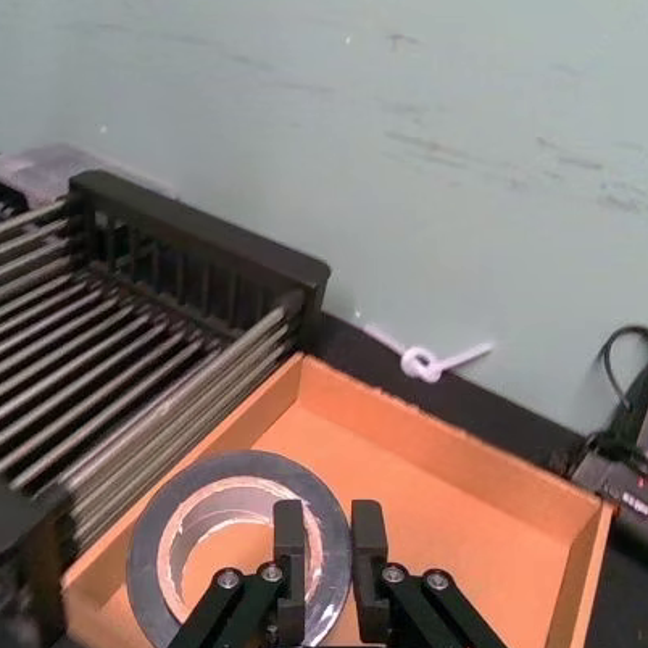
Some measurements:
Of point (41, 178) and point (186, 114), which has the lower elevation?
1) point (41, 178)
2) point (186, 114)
1)

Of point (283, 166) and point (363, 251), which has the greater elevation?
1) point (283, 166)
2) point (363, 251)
1)

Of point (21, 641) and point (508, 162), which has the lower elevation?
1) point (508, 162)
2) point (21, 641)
2)

